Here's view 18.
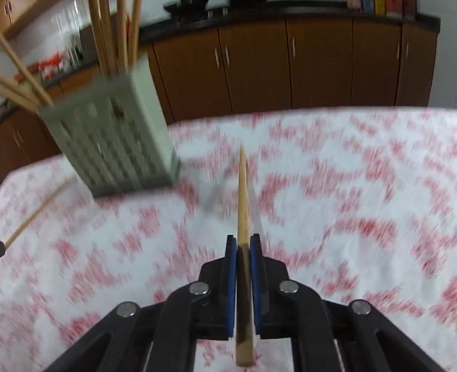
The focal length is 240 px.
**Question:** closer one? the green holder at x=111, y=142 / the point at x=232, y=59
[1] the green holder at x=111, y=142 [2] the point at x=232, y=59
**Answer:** 1

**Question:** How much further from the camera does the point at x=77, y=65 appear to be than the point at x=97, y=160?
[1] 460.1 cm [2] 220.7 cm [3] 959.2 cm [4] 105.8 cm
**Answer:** 4

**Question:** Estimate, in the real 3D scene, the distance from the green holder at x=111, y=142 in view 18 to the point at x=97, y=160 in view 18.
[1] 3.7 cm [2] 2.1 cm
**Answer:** 1

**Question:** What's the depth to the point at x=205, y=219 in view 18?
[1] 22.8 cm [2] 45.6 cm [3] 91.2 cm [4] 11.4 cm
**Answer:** 1

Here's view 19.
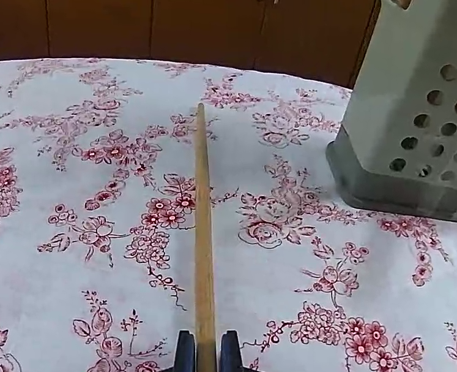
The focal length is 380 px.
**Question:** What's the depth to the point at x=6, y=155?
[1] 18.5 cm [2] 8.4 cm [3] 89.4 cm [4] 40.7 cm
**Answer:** 1

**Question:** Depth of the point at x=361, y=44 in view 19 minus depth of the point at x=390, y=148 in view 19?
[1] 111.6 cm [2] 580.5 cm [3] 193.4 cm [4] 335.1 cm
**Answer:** 1

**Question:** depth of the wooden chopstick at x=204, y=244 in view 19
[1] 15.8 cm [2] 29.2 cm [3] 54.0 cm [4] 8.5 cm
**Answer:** 1

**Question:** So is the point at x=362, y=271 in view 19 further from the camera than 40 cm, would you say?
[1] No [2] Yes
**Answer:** 1

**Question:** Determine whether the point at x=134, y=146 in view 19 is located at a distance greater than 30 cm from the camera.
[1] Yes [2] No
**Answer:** 2

